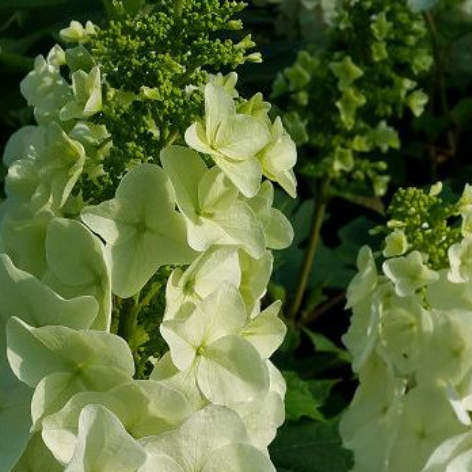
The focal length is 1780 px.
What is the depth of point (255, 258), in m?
0.497
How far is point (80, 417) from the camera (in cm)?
46.5
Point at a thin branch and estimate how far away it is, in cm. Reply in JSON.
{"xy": [311, 248], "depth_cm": 80.7}
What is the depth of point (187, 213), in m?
0.486
